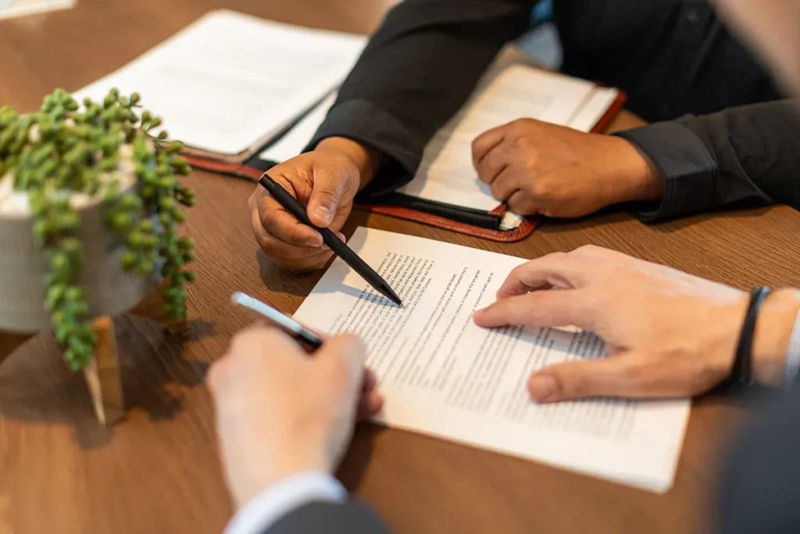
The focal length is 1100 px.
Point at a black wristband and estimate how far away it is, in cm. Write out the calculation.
Position in the image: (745, 344)
Endpoints: (735, 392), (761, 288)
Size in the image = √((761 - 735)² + (392 - 288)²) = 107 px
True size ≈ 6.8 cm
Depth = focal length × true size / size in the image = 1100 × 6.8 / 107 = 69.9 cm
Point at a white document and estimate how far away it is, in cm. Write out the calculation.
Position in the image: (483, 365)
Endpoints: (326, 272), (672, 477)
Size in the image = √((672 - 326)² + (477 - 272)²) = 402 px
True size ≈ 26.4 cm
Depth = focal length × true size / size in the image = 1100 × 26.4 / 402 = 72.2 cm
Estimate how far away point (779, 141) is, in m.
0.874
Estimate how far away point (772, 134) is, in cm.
87.6
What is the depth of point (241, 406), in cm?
63.8
